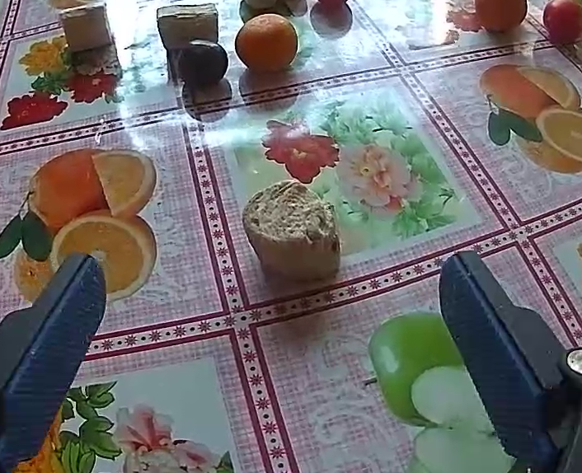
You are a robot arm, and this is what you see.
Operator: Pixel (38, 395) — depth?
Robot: 8.1 cm.
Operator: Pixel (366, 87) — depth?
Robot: 26.6 cm.
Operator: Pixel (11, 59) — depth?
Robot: 28.8 cm.
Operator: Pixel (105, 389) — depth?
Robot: 17.2 cm.
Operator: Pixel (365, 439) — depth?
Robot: 16.3 cm.
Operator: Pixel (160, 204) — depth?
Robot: 22.1 cm.
